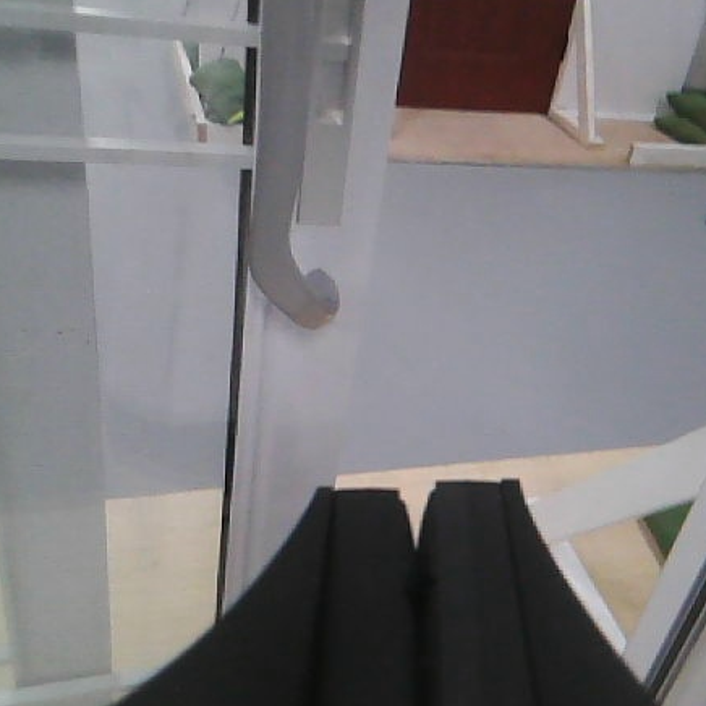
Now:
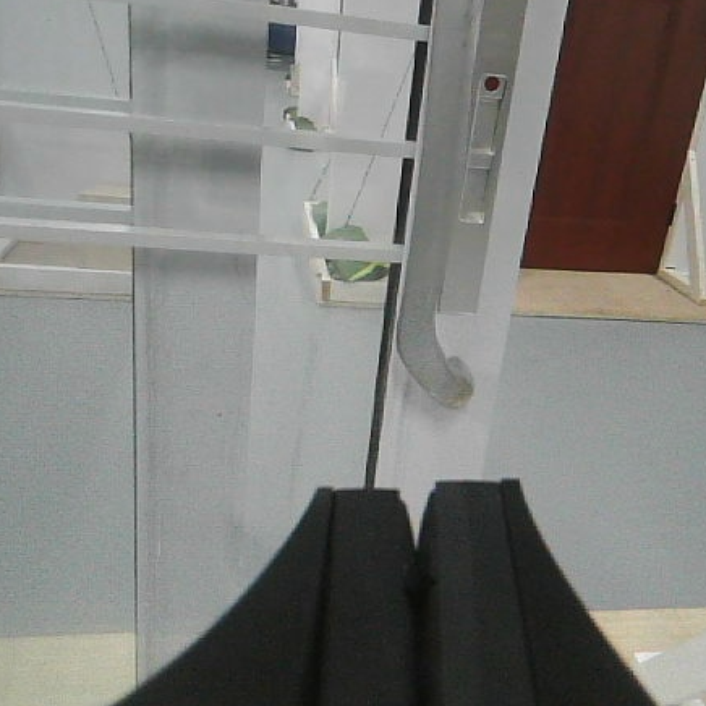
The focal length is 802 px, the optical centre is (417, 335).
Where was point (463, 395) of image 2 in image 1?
[329, 312]
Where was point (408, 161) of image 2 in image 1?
[252, 51]
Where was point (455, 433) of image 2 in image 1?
[322, 345]
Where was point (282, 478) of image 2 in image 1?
[139, 394]
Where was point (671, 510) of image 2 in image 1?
[550, 360]
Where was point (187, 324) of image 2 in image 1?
[8, 238]
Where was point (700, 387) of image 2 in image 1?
[583, 236]
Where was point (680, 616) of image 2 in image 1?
[554, 460]
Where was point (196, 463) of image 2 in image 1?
[40, 384]
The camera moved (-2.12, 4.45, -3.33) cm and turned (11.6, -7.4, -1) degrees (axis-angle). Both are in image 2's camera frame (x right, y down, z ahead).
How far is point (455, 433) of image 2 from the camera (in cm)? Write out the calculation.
In image 1: (322, 345)
Lens distortion: small
Without the rotation = (322, 345) rotated by (-11.6, 7.4, 1) degrees = (424, 509)
Parallax in y = 509 - 433 = 76 px
Pixels from centre = 509 - 335 = 174 px
Depth = (focal length · move down - pixels from centre · move ahead) / parallax = (802 · 4.45 - 174 · (-3.33)) / 76 = (3568.9 - (-579.42)) / 76 = 4148.32 / 76 = 54.6 cm
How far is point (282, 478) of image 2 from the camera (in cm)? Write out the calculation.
In image 1: (139, 394)
Lens distortion: small
Without the rotation = (139, 394) rotated by (-11.6, 7.4, 1) degrees = (241, 553)
Parallax in y = 553 - 478 = 75 px
Pixels from centre = 553 - 335 = 218 px
Depth = (focal length · move down - pixels from centre · move ahead) / parallax = (802 · 4.45 - 218 · (-3.33)) / 75 = (3568.9 - (-725.94)) / 75 = 4294.84 / 75 = 57.3 cm
